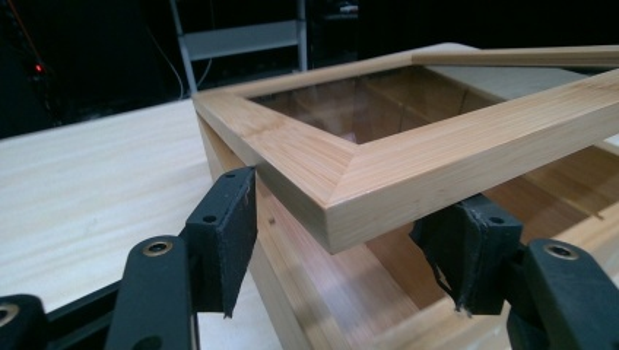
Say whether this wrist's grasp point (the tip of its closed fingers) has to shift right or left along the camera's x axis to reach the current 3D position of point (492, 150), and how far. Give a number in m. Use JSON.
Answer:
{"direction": "right", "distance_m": 0.039}

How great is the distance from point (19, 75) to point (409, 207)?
63.13 inches

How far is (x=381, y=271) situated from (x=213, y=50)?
1960 millimetres

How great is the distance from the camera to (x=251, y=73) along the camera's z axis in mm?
2353

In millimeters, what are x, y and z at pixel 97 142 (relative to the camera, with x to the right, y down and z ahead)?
(-252, -39, 372)

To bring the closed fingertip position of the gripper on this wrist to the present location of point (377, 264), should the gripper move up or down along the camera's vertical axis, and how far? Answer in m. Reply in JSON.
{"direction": "down", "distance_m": 0.054}

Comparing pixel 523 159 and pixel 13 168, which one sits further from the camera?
pixel 13 168

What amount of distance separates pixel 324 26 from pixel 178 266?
7.743ft

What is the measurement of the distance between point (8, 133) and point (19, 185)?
1.306 metres

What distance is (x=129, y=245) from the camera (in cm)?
24.0

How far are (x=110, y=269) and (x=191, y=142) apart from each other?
177 mm

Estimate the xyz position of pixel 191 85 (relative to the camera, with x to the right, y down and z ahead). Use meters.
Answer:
(-0.676, -0.518, 1.815)

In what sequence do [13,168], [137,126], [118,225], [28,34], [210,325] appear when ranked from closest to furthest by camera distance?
1. [210,325]
2. [118,225]
3. [13,168]
4. [137,126]
5. [28,34]

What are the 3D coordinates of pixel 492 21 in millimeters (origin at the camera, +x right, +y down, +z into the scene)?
(713, -602, 1225)

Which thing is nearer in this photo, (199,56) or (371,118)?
(371,118)

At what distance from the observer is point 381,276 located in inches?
8.27

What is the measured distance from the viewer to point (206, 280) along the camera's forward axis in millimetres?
71

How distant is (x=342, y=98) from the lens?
0.307 m

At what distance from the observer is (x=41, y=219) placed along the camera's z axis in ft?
0.869

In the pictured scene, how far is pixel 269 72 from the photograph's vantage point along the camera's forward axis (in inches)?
94.02

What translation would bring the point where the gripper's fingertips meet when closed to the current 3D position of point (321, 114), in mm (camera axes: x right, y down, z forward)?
(2, -66, 190)

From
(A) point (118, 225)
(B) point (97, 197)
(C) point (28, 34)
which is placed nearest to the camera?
(A) point (118, 225)

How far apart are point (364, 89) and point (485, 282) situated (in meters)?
0.267

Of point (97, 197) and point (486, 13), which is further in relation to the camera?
point (486, 13)

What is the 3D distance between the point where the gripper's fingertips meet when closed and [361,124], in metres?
0.224

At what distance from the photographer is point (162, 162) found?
33.3 centimetres

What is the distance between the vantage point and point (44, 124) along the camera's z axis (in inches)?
50.60
